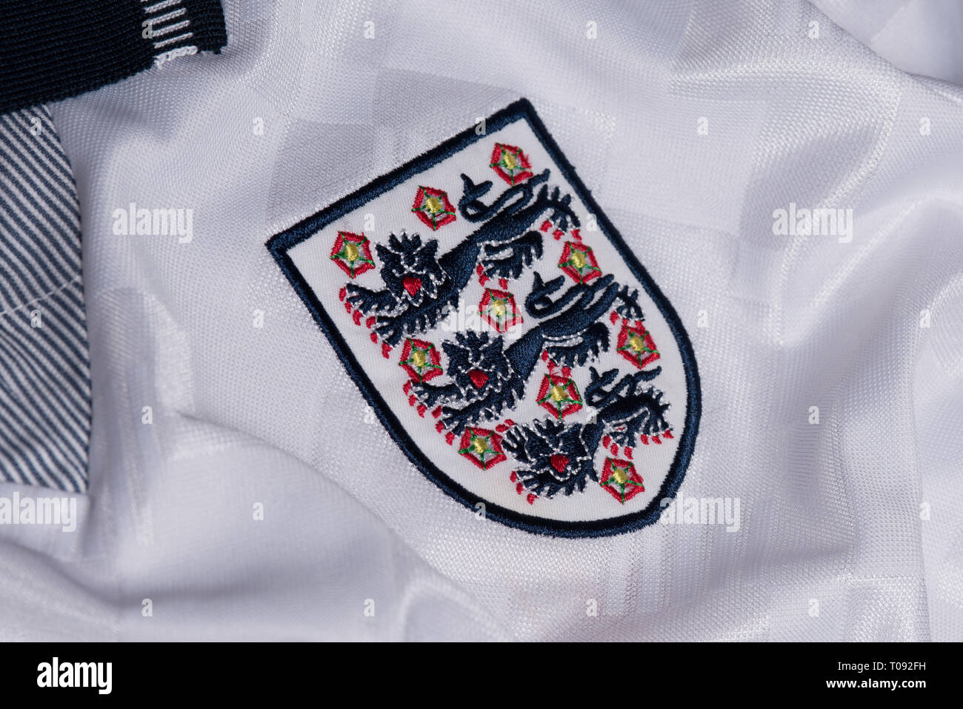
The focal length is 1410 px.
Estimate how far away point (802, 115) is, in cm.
27.9
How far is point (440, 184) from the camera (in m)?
0.263
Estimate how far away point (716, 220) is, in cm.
27.7
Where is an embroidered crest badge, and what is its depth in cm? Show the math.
Pixel: (507, 330)
Opposite edges: (375, 180), (657, 516)
Size in pixels = √((657 - 375)² + (516 - 180)²) = 439 px
Real size ≈ 8.0 cm
Depth = focal length · real size / size in pixels = 1410 · 8.0 / 439 = 25.7 cm
